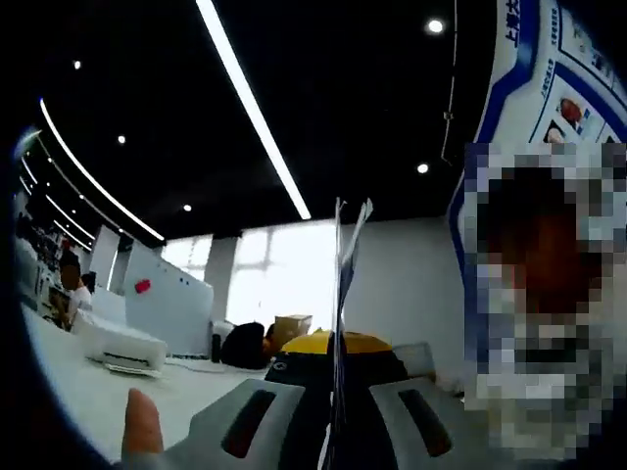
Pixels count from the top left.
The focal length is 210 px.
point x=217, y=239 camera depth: 3.5 m
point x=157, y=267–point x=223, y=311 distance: 2.2 m
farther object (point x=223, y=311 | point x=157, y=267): Point x=223, y=311
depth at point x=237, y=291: 2.9 m
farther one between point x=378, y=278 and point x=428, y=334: Point x=378, y=278
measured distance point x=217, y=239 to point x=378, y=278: 3.0 m
